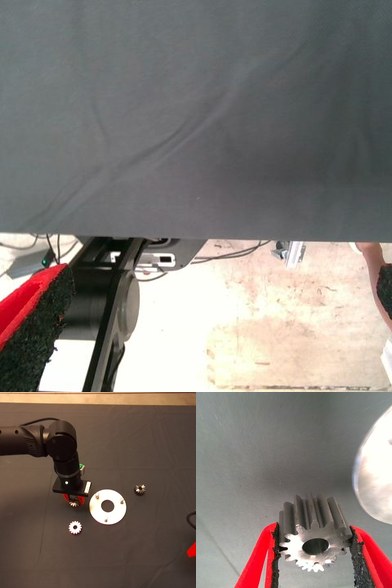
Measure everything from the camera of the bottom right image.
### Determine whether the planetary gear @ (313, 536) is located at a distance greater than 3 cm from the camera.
yes

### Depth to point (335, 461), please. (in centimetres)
13.1 cm

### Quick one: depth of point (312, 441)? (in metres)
0.123 m

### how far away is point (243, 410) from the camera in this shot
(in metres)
0.110 m

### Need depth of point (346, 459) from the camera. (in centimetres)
13.1 cm

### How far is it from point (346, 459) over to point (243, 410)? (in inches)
3.4 in

